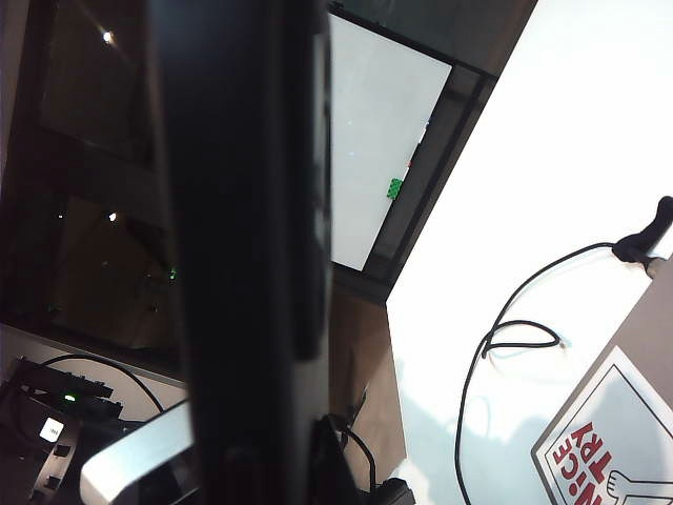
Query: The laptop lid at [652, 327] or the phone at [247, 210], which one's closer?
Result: phone
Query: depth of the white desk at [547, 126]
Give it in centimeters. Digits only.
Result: 51.1
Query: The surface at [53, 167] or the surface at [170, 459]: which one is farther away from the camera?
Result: surface at [53, 167]
